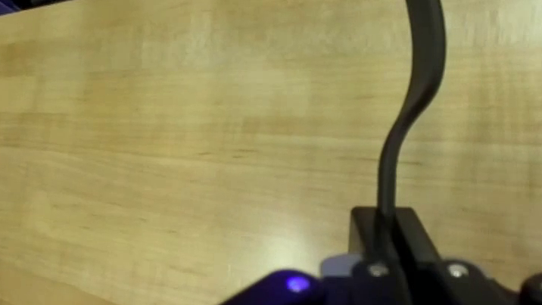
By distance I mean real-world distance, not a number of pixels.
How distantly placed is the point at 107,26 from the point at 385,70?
7.85 inches

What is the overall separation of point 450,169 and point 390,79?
44 mm

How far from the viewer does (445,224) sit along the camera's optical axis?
0.192 meters

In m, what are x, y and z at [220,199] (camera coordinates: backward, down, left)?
(-0.265, 0.023, 0.024)

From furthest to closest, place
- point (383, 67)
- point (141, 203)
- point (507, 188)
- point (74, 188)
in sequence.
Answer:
point (74, 188), point (141, 203), point (383, 67), point (507, 188)

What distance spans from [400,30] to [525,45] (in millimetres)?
49

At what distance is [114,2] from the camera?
0.347 m

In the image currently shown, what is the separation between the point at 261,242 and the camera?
245 mm

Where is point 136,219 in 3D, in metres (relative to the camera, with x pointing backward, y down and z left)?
(-0.304, 0.037, 0.073)

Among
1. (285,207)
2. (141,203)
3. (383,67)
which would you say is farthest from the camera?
(141,203)

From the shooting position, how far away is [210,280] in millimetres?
262

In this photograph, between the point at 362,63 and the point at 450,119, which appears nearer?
the point at 450,119

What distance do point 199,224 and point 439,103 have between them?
131mm

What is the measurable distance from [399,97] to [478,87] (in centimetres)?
3.1

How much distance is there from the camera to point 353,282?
121mm

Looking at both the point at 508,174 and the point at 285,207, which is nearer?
the point at 508,174

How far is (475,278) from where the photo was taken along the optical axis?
0.122 meters

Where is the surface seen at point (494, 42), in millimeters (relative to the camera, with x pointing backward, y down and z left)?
(-190, -38, -77)

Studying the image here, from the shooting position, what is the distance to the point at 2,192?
15.95 inches

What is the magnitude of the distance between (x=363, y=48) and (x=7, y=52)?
1.030ft

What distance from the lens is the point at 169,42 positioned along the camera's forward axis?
1.007ft

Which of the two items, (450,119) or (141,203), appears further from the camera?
(141,203)

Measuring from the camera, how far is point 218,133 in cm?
27.3
